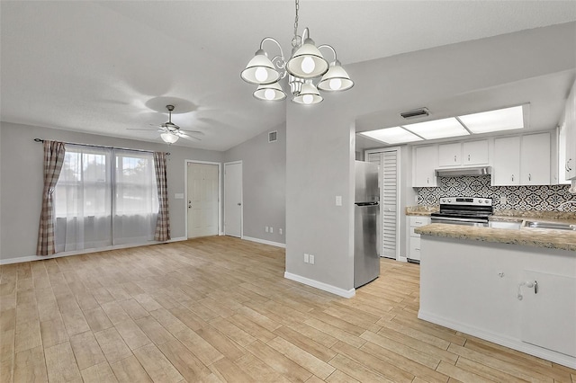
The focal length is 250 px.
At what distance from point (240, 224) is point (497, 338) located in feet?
18.5

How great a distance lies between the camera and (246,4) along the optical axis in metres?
2.10

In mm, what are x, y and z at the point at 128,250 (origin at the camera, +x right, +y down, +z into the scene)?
(-3454, 1275, 5480)

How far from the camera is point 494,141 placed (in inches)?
157

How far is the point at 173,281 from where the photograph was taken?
3.62 metres

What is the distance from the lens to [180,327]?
7.89ft

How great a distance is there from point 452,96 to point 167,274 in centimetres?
431

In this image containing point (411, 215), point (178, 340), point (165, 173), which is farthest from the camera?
point (165, 173)

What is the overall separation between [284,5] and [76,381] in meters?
3.16

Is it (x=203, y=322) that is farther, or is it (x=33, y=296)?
(x=33, y=296)

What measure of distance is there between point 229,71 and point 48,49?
196 cm

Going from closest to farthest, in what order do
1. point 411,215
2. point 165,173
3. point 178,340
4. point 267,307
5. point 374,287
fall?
point 178,340
point 267,307
point 374,287
point 411,215
point 165,173

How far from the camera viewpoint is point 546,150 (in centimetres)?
362

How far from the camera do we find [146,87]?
3596 millimetres

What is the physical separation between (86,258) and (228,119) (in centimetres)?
382

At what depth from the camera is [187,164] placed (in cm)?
669

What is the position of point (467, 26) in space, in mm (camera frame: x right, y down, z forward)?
(1466, -1349, 2070)

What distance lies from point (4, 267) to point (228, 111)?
4599mm

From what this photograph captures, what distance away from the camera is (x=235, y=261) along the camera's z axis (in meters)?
4.68

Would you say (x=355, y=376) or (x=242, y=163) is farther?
(x=242, y=163)

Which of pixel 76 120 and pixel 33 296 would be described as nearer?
pixel 33 296

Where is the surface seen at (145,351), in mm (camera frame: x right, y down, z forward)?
(-1146, 1291, 2037)

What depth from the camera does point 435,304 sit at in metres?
2.48
